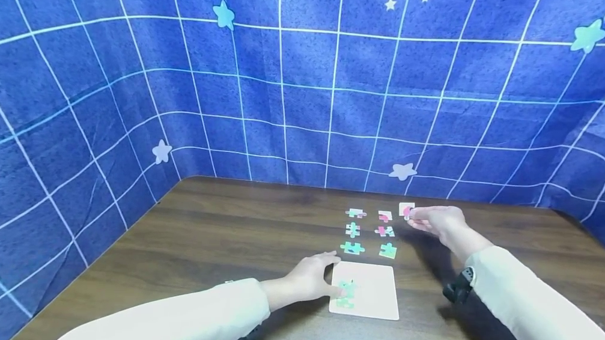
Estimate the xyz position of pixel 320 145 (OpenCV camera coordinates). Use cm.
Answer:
(4.4, -6.4, 66.8)

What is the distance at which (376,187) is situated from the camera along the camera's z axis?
745 mm

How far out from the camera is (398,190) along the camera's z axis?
0.730 m

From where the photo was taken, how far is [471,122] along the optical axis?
1.816 feet

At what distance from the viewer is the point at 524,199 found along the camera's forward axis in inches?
26.81

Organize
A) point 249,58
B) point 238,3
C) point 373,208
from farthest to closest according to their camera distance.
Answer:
point 373,208 → point 249,58 → point 238,3

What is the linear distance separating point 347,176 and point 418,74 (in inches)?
12.68

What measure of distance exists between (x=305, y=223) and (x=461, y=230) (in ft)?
1.041

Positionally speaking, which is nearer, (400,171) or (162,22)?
(162,22)

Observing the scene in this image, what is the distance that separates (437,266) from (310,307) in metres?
0.254

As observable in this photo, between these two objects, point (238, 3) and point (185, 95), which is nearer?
point (238, 3)

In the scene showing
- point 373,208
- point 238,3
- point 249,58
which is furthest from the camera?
point 373,208

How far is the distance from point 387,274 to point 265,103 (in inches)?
17.88

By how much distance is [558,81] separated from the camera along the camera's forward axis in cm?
49.0

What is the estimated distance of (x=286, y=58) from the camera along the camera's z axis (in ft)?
1.764

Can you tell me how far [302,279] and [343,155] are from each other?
13.65 inches

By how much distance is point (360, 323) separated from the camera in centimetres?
43.9

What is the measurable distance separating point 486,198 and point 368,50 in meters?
0.502

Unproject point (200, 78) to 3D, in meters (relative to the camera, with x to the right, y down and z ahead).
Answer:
(-0.222, -0.222, 0.633)

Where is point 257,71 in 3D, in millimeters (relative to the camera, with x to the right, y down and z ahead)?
(-90, -221, 582)

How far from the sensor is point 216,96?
2.140 ft

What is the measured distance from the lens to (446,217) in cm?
47.9

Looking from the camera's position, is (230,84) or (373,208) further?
(373,208)
